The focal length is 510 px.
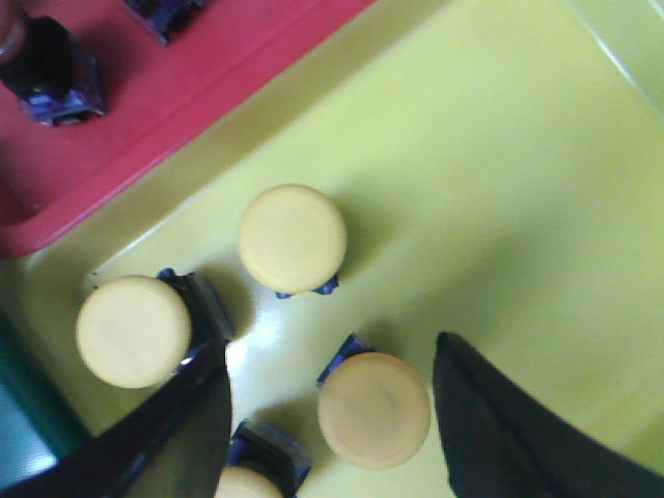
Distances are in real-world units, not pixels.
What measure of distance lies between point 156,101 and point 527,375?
0.738 feet

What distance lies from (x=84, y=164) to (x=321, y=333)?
0.475 ft

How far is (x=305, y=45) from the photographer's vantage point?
23.0 cm

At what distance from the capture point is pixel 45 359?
199mm

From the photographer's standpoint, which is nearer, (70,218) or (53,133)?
(70,218)

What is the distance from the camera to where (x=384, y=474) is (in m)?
0.24

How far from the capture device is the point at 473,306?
0.24 metres

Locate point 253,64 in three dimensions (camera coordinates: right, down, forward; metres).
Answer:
(-0.033, -0.077, 0.230)

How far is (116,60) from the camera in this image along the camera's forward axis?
10.31 inches

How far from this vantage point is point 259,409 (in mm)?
243

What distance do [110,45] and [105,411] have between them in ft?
0.58

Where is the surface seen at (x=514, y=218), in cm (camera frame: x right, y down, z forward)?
(9.0, -0.9, 24.8)

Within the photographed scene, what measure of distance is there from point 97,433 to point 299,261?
104 millimetres

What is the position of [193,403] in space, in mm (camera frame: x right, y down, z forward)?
(-23, 28, 86)

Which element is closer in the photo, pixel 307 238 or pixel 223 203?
pixel 307 238

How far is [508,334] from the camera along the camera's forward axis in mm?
243

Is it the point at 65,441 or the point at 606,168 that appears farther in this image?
the point at 606,168

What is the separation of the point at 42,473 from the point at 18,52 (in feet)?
0.60

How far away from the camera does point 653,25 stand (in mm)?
237

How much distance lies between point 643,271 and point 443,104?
12.3 cm

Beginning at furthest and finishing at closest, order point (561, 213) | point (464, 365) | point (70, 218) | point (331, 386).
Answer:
point (561, 213) > point (70, 218) > point (331, 386) > point (464, 365)

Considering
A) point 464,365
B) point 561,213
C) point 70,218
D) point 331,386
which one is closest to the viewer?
point 464,365

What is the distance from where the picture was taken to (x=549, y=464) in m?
0.07
